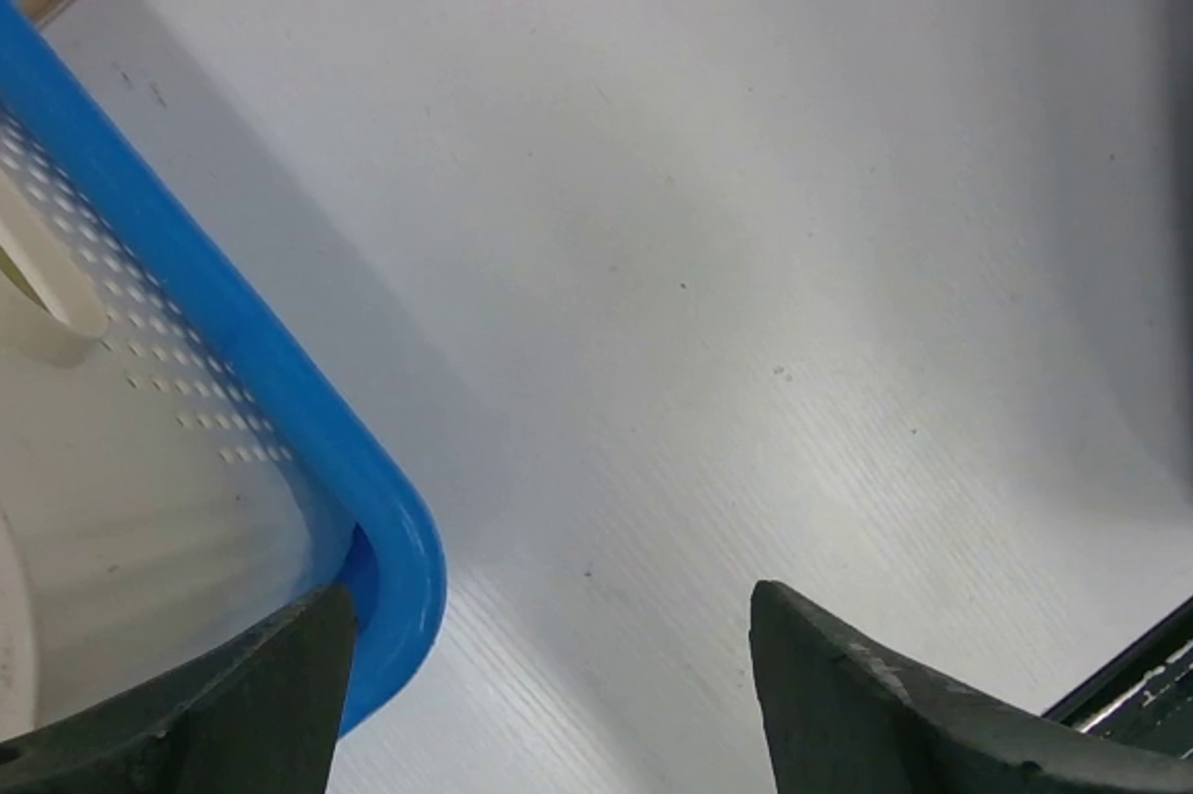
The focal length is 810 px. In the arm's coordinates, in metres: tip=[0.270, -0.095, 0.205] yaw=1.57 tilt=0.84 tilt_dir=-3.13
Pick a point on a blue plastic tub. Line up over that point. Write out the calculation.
Blue plastic tub: pixel (393, 570)
Going straight down, the gripper lands at: (561, 520)
Error right in the image: about -0.045 m
Error up in the image: about -0.006 m
Image right, in the arm's axes = (cos(yaw), sin(yaw)) = (cos(1.57), sin(1.57)) = (0.001, 1.000)
Image up, in the arm's axes = (-sin(yaw), cos(yaw)) = (-1.000, 0.001)
Move = error right * image right + error up * image up = -0.045 * (0.001, 1.000) + (-0.006) * (-1.000, 0.001) = (0.006, -0.045) m
New position = tip + move = (0.270, -0.095) + (0.006, -0.045) = (0.276, -0.140) m
Length of the move = sqrt(0.006^2 + (-0.045)^2) = 0.045 m
Lined up already (within 0.02 m)? 0.045 >= 0.02, so no
